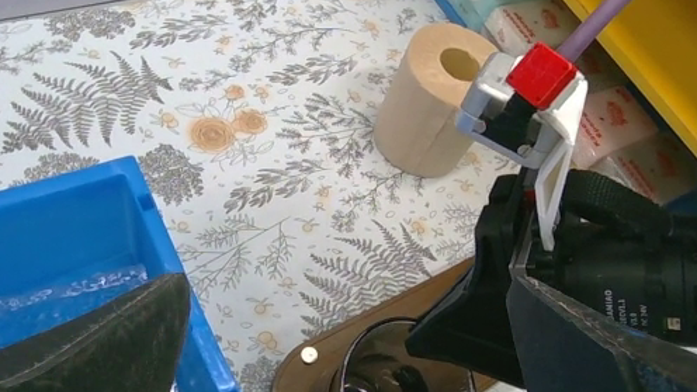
How far in the gripper's pointing direction does the toilet-paper roll lie beyond the fingertips, in inches? Roughly is fine. Number only.
=> 12
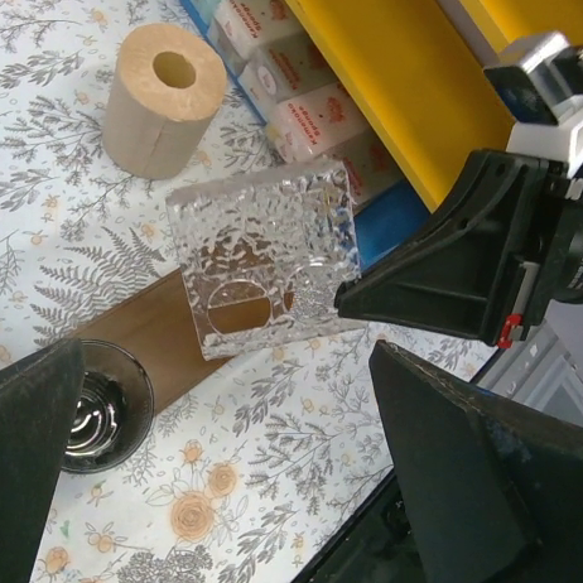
How far in the gripper's pointing direction does the toilet-paper roll at (168, 91) lie beyond the fingertips, in inches? Roughly is fine. Number only.
=> 13
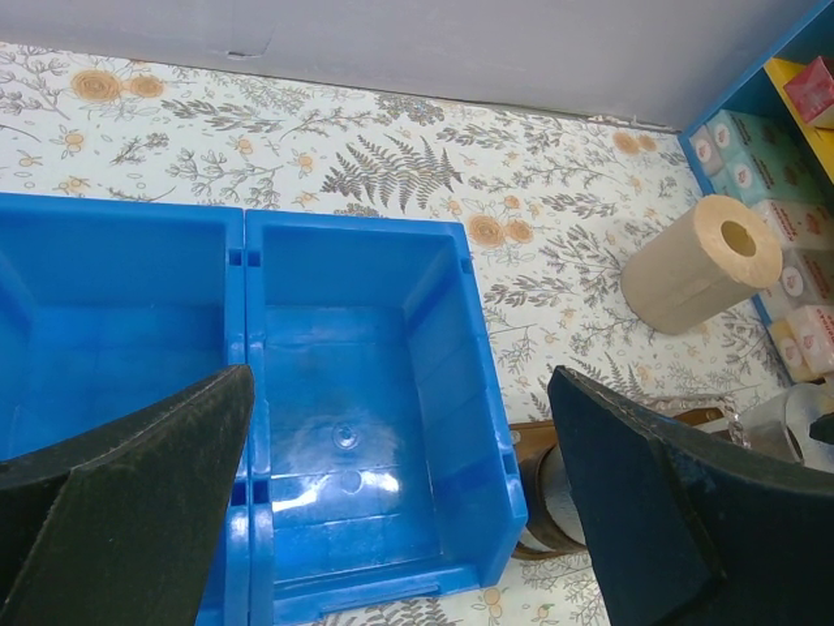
How far in the gripper's pointing direction does the blue bin at (388, 498) lie beyond the fingertips, in inches? Roughly is fine. Number only.
=> 2
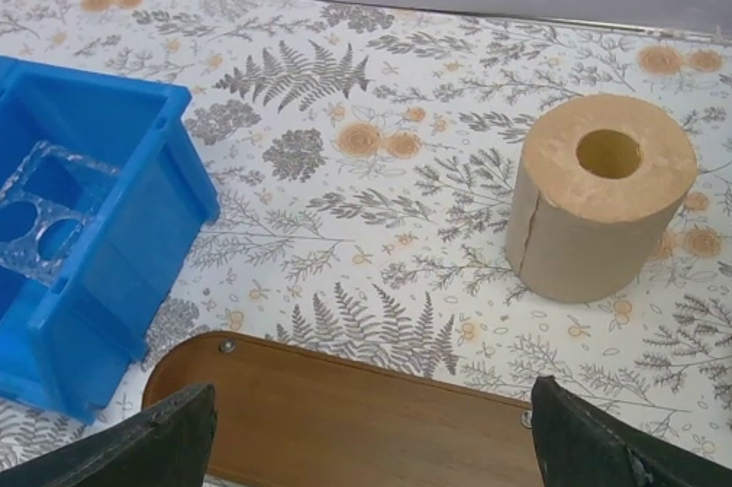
How far in the gripper's pointing direction does the blue bin at (52, 345) lie beyond the fingertips, in inches? Roughly is fine. Number only.
=> 5
